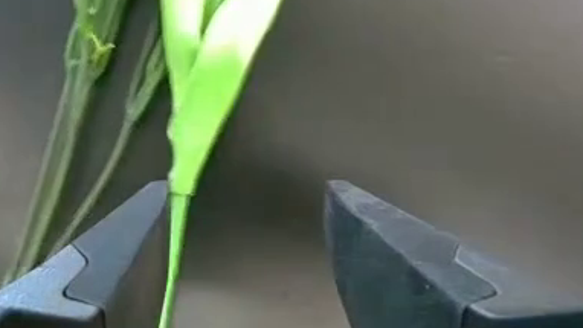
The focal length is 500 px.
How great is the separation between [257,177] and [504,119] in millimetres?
84

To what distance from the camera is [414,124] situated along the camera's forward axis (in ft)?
0.566

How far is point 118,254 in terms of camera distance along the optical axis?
0.070 meters

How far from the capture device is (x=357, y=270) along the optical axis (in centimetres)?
9.3

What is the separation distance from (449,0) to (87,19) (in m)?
0.121

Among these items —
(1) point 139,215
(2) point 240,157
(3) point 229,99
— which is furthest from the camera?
(2) point 240,157

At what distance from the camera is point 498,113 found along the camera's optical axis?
0.577 feet

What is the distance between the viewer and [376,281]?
86 millimetres

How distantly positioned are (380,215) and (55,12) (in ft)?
0.431

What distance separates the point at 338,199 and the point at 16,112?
0.118 metres

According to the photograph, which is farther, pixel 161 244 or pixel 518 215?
pixel 518 215

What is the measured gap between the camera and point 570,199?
17.8 centimetres

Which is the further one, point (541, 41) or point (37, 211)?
point (541, 41)

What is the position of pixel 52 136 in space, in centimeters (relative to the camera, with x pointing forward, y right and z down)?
(15.7, -8.0, -0.9)

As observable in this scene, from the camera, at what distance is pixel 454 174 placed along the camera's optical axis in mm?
174

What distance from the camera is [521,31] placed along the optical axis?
17.7 cm

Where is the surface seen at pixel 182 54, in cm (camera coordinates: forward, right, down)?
(13.8, -3.1, -3.2)

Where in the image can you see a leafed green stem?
(177, 218)
